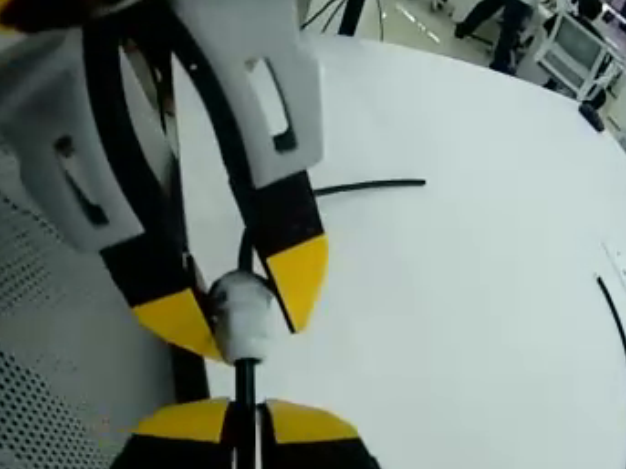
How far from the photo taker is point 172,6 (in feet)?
0.23

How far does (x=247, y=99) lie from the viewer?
0.09m

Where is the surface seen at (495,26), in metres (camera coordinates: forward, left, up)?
(3.401, -2.060, 2.199)

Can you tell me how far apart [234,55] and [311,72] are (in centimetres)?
2.0

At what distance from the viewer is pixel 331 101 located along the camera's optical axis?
433 mm

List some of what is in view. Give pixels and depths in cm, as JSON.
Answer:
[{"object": "gland", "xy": [243, 316], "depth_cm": 10.9}]

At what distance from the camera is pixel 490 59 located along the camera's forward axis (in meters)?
3.38

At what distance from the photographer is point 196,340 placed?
0.12 metres

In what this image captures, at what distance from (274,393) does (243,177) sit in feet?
0.53

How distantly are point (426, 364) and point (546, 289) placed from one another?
192mm

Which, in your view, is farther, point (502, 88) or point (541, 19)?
point (541, 19)

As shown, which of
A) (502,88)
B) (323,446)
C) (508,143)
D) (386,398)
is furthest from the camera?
(502,88)

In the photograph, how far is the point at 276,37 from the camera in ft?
0.27

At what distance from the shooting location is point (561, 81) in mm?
2376

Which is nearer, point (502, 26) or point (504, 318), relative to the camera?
point (504, 318)

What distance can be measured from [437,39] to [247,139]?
3.81 meters

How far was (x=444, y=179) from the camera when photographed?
1.323 ft

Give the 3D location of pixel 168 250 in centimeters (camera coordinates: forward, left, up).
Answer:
(10.0, 3.9, -0.5)
